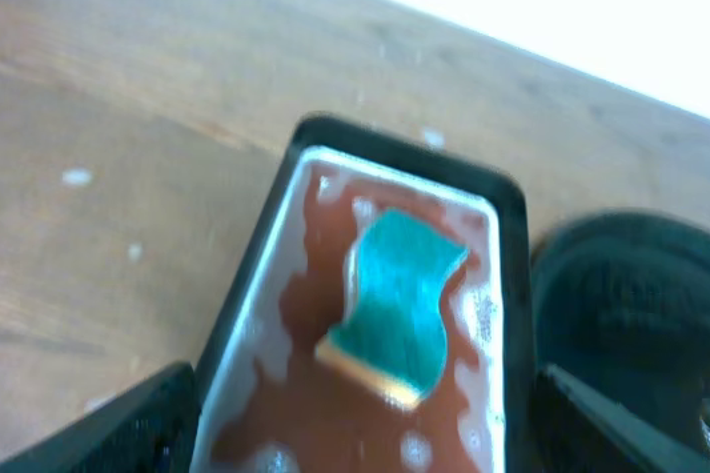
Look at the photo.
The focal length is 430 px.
* **the teal sponge range from camera:** 26.4 cm
* **the teal sponge lateral side:** right
